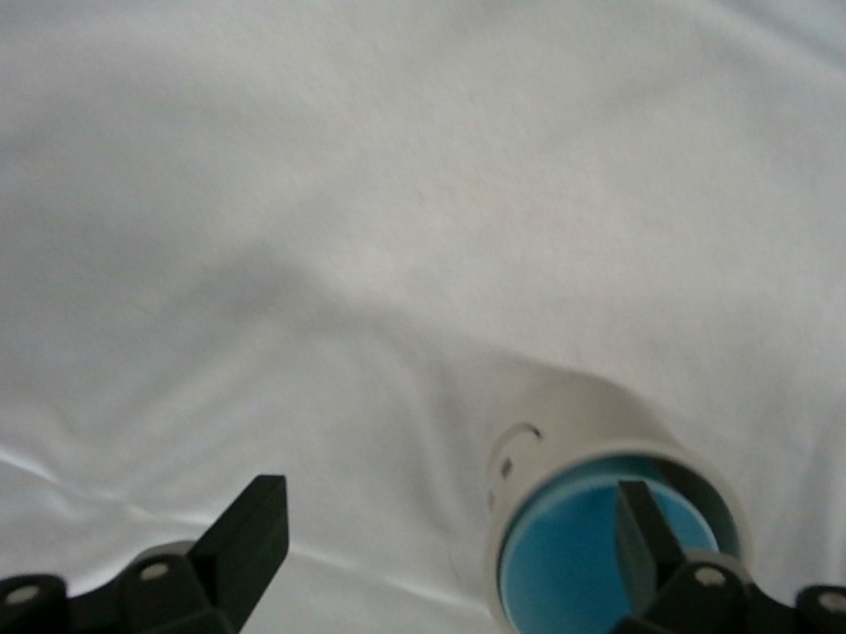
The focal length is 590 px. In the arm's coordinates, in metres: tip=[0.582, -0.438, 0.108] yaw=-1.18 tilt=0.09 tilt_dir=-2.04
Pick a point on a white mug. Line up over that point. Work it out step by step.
White mug: pixel (584, 416)
Spot straight below the gripper: (453, 385)
Gap right in the picture ≈ 0.052 m
Gap up in the picture ≈ -0.001 m
Picture right, in the arm's axes = (cos(yaw), sin(yaw)) = (cos(-1.18), sin(-1.18)) = (0.381, -0.925)
Picture up, in the arm's axes = (-sin(yaw), cos(yaw)) = (0.925, 0.381)
Move = gap right × picture right + gap up × picture up = 0.052 × (0.381, -0.925) + (-0.001) × (0.925, 0.381) = (0.019, -0.048) m
Target = tip + move = (0.582, -0.438) + (0.019, -0.048) = (0.601, -0.486) m
Length of the move = √(0.019² + (-0.048)²) = 0.052 m
Lined up already (within 0.02 m)? 0.052 ≥ 0.02, so no
